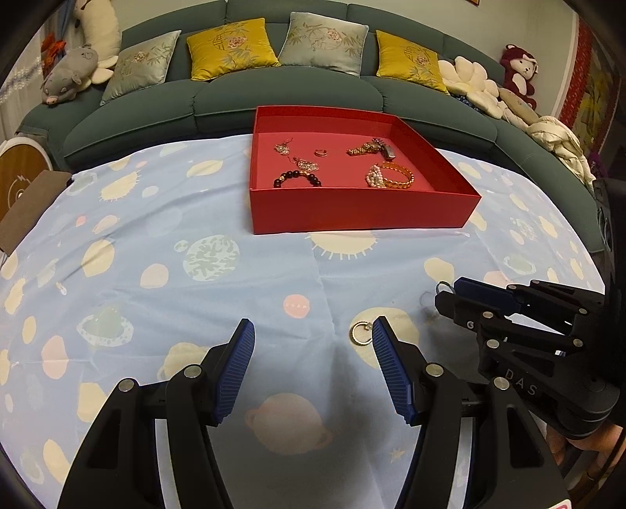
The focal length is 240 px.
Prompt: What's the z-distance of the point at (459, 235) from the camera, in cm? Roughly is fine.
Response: It's 24 centimetres away.

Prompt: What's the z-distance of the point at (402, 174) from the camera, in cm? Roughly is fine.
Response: It's 31 centimetres away.

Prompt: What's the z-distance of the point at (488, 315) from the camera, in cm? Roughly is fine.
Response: It's 11 centimetres away.

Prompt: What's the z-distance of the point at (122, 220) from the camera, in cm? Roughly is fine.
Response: It's 21 centimetres away.

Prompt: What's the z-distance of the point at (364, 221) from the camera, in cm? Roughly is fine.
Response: It's 22 centimetres away.

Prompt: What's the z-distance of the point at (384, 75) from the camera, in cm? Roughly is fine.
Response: It's 93 centimetres away.

